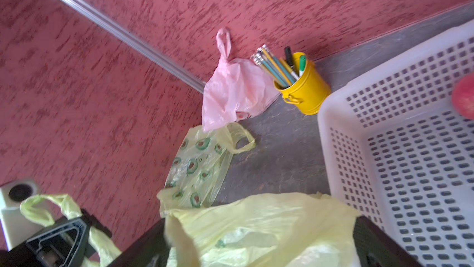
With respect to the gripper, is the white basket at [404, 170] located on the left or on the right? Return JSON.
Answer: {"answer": "right"}
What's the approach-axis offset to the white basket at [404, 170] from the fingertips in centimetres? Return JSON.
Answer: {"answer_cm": 17.5}
